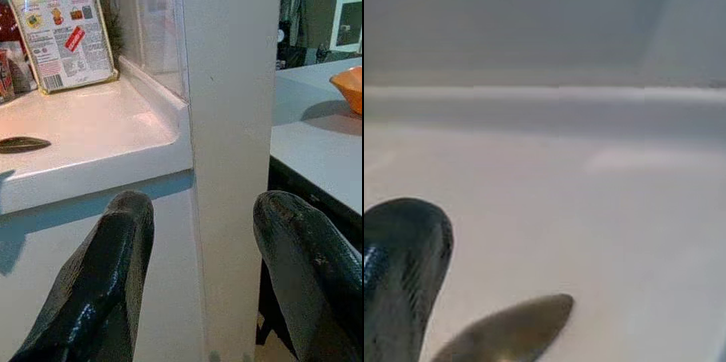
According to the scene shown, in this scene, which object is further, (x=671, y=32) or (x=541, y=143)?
(x=541, y=143)

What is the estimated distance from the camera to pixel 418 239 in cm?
8.6

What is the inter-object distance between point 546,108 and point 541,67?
2.7cm

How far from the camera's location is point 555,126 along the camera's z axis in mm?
357

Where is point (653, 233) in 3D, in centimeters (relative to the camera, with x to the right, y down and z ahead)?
(5.3, 2.5, 26.3)

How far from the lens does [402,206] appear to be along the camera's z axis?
91mm

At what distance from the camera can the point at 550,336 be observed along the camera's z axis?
0.706 ft

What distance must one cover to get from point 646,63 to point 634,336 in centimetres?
16.4

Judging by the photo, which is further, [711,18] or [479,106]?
[479,106]

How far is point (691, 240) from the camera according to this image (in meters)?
0.252

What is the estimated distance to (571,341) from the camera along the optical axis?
8.41 inches

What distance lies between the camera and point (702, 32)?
0.283 metres

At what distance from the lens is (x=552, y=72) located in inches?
13.74

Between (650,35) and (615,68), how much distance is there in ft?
0.103

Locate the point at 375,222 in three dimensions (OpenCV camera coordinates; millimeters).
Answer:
(-26, 6, 84)

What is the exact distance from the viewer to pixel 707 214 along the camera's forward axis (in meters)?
0.267

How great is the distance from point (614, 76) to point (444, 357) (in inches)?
7.49

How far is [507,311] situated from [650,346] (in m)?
0.063

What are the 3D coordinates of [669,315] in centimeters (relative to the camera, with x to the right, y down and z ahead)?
(5.0, 5.4, 21.5)
